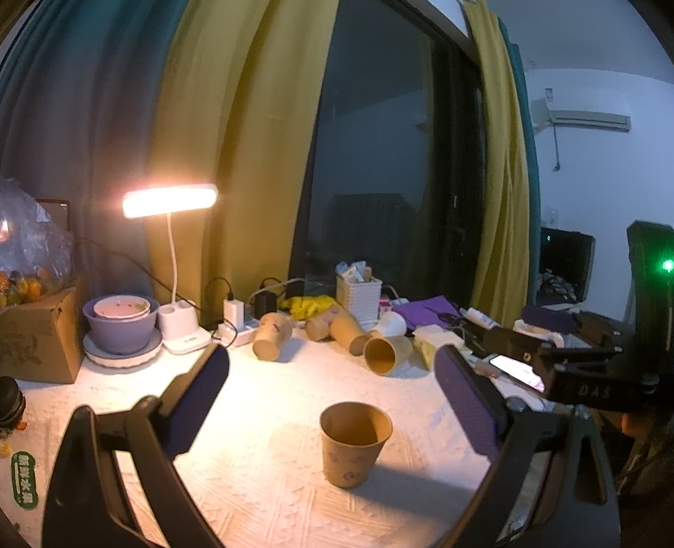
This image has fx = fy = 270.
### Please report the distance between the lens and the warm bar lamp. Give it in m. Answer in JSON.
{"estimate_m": 0.337}

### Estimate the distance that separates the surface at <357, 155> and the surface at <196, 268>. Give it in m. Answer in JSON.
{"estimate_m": 0.644}

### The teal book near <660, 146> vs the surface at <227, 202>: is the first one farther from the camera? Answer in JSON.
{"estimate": null}

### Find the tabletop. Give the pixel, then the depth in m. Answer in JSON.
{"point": [262, 486], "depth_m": 0.207}

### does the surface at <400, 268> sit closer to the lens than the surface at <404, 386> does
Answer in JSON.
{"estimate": false}

